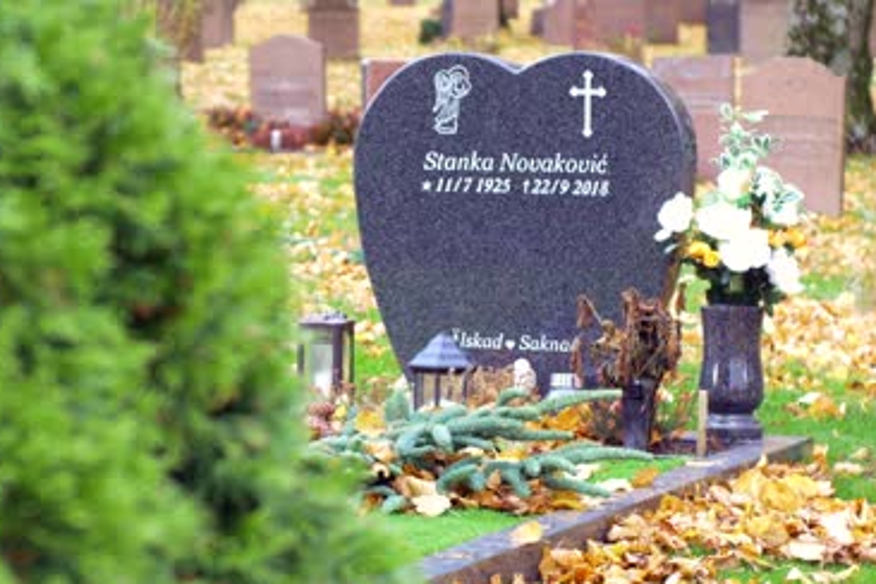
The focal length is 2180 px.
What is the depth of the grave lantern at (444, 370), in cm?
835.9
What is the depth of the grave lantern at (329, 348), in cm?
892.2
